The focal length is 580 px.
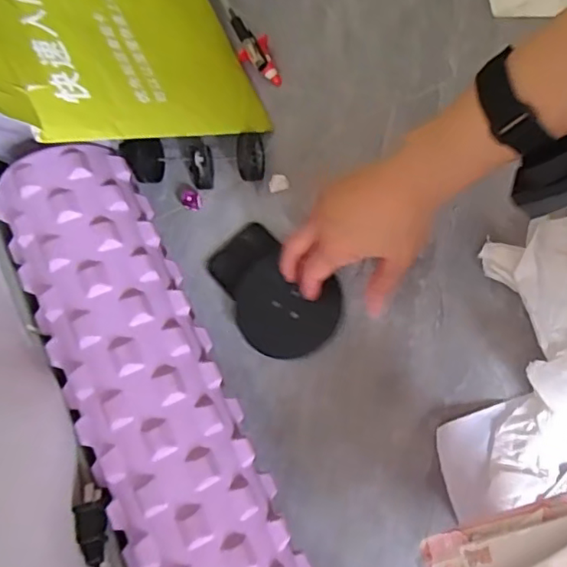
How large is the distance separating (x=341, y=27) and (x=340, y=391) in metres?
0.354

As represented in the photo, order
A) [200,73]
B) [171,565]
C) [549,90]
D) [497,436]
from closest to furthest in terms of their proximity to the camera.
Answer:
[549,90], [171,565], [497,436], [200,73]

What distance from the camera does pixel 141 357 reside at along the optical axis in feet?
1.440

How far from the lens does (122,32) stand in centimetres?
49.2

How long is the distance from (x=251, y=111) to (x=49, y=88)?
17.7cm

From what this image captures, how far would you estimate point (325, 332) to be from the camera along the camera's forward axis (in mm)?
506

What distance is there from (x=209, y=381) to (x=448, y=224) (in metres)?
0.242

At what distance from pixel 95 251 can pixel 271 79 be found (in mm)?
237

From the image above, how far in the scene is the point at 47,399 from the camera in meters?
0.478

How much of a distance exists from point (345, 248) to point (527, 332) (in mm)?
193

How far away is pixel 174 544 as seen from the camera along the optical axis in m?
0.408

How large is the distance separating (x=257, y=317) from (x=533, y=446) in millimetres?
250

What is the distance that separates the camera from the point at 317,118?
0.554 meters

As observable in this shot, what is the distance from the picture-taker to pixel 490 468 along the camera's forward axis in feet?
1.499

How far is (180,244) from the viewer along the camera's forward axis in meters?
0.557

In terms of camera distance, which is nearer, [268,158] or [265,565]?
[265,565]

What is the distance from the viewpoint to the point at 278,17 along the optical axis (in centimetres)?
57.9

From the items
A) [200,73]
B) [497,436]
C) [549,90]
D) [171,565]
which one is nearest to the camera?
[549,90]

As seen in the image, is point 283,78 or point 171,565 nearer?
point 171,565

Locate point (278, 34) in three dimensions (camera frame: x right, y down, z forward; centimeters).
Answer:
(-0.1, -24.7, 57.3)

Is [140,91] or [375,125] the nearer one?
[140,91]

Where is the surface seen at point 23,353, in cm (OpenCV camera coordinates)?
(-18.9, 5.0, 48.0)

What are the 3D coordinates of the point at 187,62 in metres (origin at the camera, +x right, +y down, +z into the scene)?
(-0.079, -0.194, 0.521)
